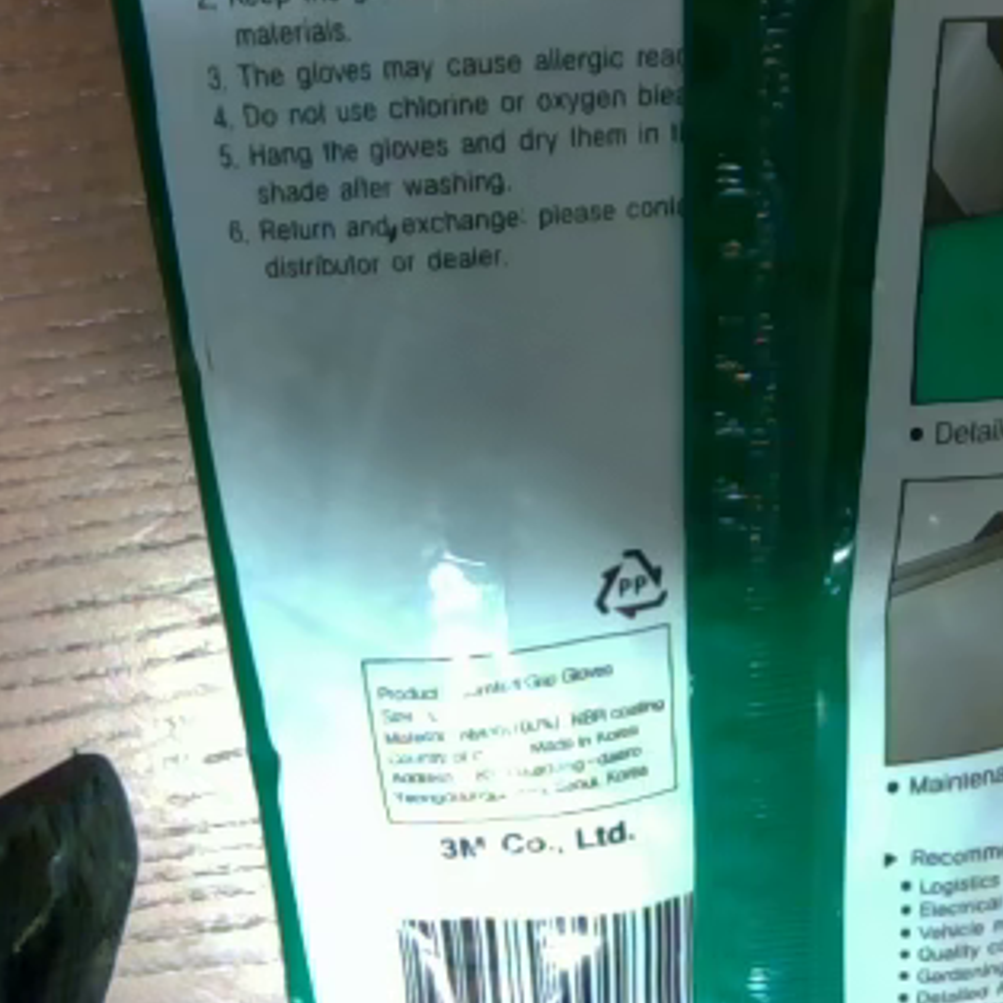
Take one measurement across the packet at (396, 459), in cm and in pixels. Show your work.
Physical size ≈ 5.0 cm
Edge pixels: (196, 462), (679, 456)
Size in pixels = sqrt((679 - 196)^2 + (462 - 456)^2) = 483 px
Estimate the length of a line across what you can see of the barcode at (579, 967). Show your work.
Physical size ≈ 3.6 cm
Edge pixels: (404, 972), (689, 964)
Size in pixels = sqrt((689 - 404)^2 + (972 - 964)^2) = 285 px
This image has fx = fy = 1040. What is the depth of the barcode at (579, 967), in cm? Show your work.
Distance from the camera = focal length * physical size / size in pixels = 1040 * 3.6 / 285 = 13.1 cm
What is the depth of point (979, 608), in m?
0.122
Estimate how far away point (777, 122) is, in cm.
9.8
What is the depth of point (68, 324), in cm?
13.1
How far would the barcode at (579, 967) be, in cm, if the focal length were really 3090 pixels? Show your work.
Distance from the camera = focal length * physical size / size in pixels = 3090 * 3.6 / 285 = 39.0 cm
